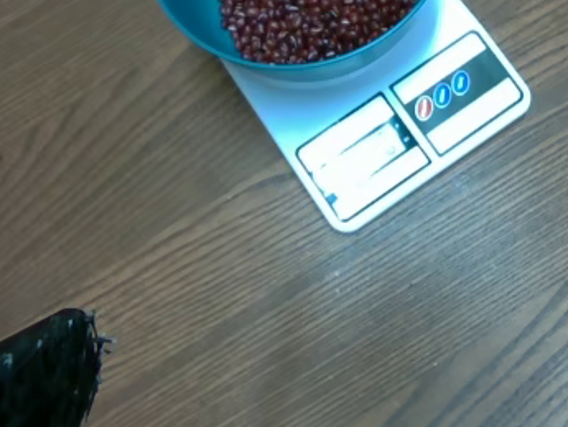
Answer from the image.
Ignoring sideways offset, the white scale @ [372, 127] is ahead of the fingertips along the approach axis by 24.3 centimeters.
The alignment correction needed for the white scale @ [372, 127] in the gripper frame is 1.0 centimeters to the right and 6.5 centimeters down.
